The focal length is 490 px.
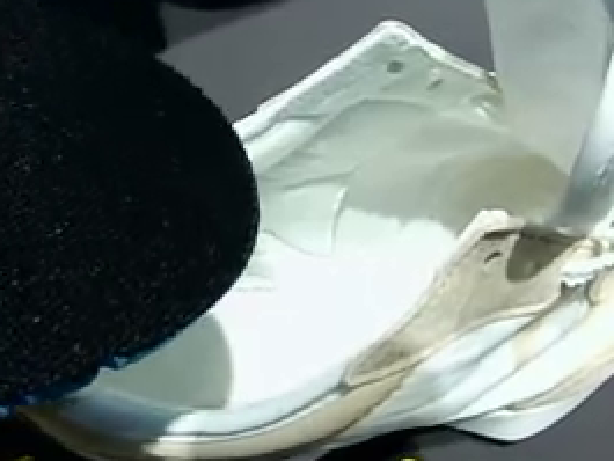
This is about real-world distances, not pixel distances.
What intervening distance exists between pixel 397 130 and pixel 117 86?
0.083 metres

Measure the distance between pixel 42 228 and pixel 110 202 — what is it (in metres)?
0.011

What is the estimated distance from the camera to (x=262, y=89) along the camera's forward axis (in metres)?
0.268

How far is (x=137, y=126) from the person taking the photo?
75 millimetres

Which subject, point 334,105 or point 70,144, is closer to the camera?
point 70,144

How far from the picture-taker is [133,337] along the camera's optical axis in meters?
0.060

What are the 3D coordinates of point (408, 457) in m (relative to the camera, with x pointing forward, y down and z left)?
(0.171, 0.085, -0.041)

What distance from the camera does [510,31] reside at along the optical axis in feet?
0.351

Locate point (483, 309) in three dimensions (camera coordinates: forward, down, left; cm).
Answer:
(9.9, 1.6, -3.8)

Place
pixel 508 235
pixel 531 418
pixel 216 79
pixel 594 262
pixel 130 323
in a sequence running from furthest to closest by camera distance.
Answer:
1. pixel 216 79
2. pixel 531 418
3. pixel 594 262
4. pixel 508 235
5. pixel 130 323

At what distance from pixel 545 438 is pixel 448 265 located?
0.454ft

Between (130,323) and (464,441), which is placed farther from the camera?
(464,441)

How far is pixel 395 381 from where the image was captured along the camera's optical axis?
0.100m

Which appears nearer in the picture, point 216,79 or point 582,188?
point 582,188

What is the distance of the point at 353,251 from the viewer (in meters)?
0.173

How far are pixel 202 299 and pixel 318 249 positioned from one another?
0.337 feet

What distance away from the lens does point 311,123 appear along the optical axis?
0.430ft

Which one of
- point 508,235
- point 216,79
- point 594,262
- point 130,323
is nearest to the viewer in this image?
point 130,323

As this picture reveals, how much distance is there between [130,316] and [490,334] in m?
0.081

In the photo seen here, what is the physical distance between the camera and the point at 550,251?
100 mm

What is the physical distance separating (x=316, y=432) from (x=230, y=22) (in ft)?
0.913

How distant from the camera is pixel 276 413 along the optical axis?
98 millimetres

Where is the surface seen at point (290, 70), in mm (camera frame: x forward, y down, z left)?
(277, -94, 8)
